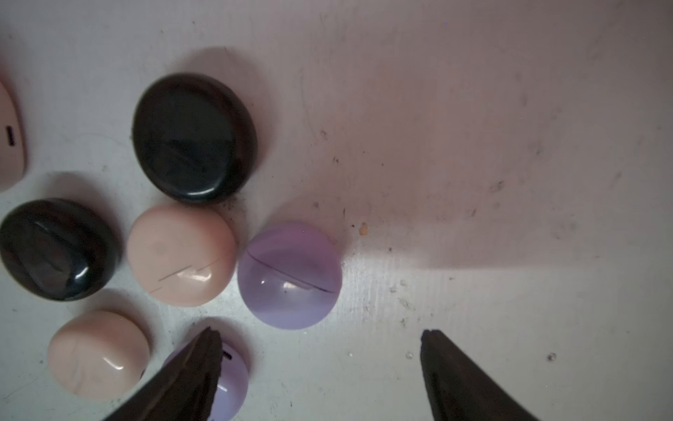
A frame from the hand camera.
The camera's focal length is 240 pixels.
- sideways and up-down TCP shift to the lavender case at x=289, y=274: Left 1.7 cm; up 1.9 cm.
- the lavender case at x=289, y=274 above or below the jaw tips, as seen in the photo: Above.
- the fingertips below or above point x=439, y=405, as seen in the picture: Above.
